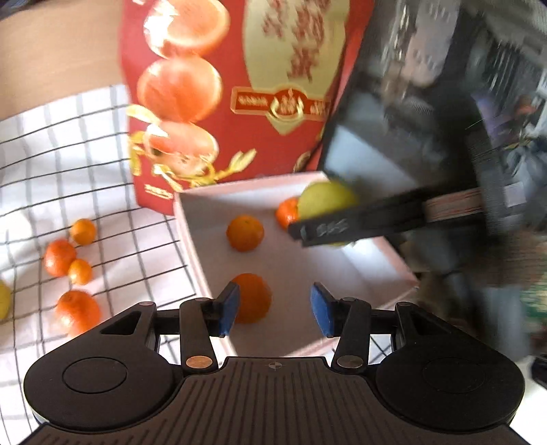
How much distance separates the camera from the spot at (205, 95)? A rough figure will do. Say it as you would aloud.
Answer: Twenty-two centimetres.
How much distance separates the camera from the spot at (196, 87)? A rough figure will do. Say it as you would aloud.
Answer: Twenty-two centimetres.
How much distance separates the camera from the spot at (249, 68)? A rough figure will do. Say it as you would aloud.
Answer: Twenty-two centimetres.
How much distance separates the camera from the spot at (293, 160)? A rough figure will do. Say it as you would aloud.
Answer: Thirty-one centimetres.
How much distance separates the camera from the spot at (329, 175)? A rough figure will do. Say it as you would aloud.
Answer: Thirty-nine centimetres.
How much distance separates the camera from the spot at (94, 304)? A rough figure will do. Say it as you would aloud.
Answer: Nineteen centimetres.
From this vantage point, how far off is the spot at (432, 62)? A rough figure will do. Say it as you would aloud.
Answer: Twenty centimetres.
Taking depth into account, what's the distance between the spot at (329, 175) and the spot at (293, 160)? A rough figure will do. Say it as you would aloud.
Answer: Ten centimetres.
